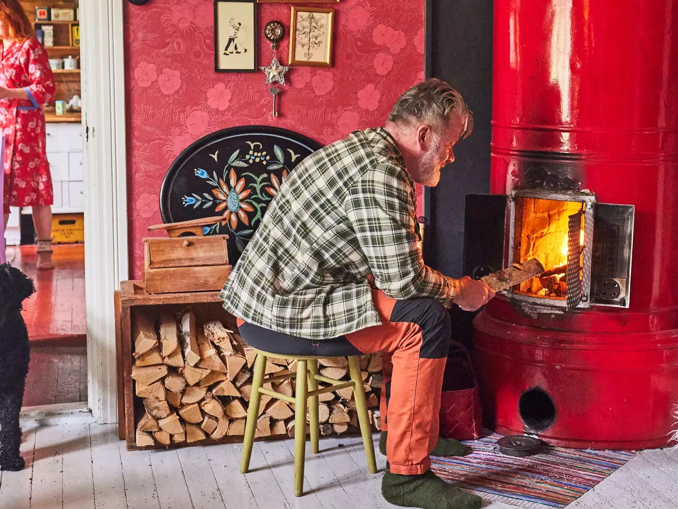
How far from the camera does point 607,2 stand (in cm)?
352

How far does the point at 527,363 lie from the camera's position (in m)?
3.77

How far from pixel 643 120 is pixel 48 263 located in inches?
179

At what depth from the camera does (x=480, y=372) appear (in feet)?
13.1

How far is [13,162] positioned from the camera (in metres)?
6.45

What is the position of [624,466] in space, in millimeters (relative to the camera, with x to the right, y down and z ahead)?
(939, 698, 3599)

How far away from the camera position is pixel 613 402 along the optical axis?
370 centimetres

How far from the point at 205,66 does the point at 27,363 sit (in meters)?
1.23

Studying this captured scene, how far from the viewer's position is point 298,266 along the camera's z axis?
10.9ft

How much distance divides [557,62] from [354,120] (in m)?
0.92

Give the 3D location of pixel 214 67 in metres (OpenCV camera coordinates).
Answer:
(-0.46, -0.69, 4.10)

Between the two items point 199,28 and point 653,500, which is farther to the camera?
point 199,28

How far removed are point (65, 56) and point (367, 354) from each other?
608 centimetres

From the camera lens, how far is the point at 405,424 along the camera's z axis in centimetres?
331

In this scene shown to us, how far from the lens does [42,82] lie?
6.30m

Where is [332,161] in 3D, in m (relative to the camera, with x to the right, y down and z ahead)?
(-0.02, -0.28, 3.27)

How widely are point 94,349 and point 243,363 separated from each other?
2.20ft

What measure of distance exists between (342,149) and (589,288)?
39.0 inches

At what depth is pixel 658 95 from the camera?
11.7 ft

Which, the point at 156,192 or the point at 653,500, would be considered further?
the point at 156,192

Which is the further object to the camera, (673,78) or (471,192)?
(471,192)
